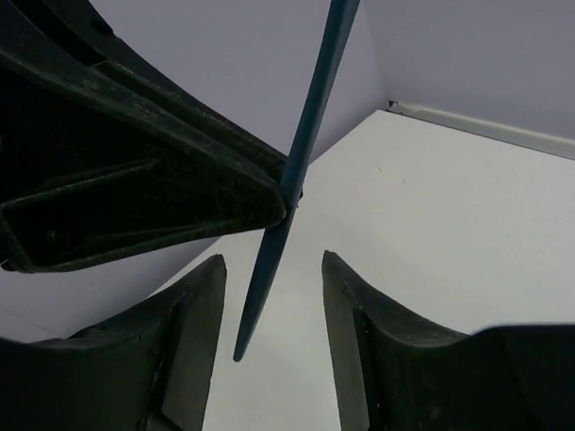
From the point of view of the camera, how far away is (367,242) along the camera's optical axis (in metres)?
0.511

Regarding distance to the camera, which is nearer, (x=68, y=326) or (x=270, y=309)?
(x=270, y=309)

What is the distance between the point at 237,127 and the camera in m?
0.109

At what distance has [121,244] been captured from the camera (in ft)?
0.366

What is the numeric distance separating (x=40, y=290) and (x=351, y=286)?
591mm

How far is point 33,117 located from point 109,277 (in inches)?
21.89

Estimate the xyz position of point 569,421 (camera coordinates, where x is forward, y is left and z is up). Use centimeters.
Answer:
(2.9, -2.2, -1.6)

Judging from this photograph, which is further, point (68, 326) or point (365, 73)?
point (365, 73)

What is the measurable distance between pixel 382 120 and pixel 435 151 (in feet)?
0.501

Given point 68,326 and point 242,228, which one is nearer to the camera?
point 242,228

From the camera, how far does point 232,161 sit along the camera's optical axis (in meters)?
0.098

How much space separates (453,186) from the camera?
1.707 feet

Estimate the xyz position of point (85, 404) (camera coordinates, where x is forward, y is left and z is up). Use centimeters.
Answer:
(4.6, 2.5, -2.4)

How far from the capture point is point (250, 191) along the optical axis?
0.100 m

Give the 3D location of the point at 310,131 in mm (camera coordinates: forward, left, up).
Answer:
(103, -6, 23)

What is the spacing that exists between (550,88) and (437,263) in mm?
288

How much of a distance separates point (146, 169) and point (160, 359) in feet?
0.190

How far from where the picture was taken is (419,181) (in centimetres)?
55.3

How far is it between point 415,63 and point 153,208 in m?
0.663

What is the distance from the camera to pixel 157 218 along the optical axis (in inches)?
4.30

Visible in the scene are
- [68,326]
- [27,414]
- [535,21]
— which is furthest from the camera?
[68,326]

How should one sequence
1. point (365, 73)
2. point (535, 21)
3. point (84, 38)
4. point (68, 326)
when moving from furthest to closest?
point (365, 73)
point (68, 326)
point (535, 21)
point (84, 38)

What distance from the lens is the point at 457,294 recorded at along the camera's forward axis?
409 mm
